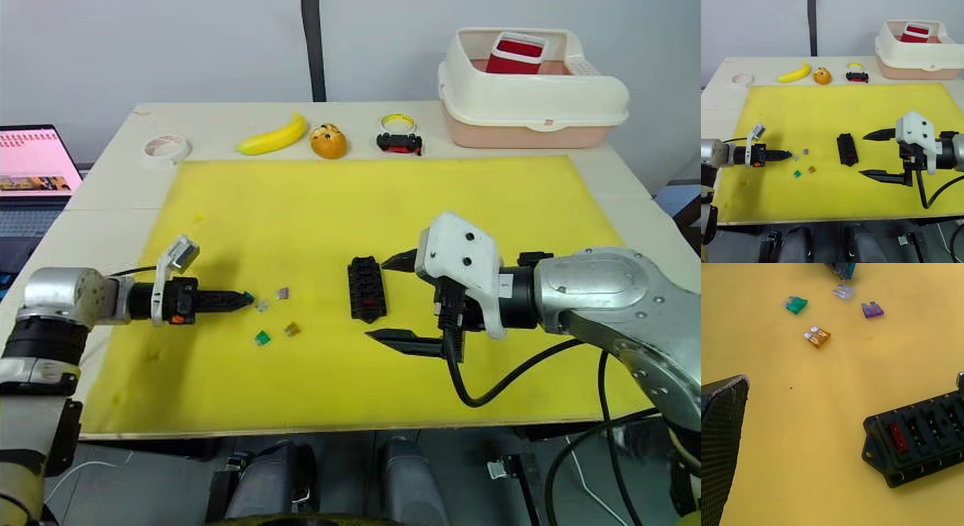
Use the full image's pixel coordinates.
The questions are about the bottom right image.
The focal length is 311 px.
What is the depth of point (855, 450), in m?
0.226
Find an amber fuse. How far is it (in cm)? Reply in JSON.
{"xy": [817, 336], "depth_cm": 27.5}
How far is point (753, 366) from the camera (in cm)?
25.6
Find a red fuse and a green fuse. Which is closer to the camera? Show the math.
Red fuse: at (897, 437), depth ≈ 20.0 cm
Green fuse: at (796, 305), depth ≈ 29.3 cm
Comparison: 20.0 < 29.3
Closer: red fuse
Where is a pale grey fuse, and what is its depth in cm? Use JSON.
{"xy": [844, 291], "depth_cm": 31.2}
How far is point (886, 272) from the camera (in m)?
0.334
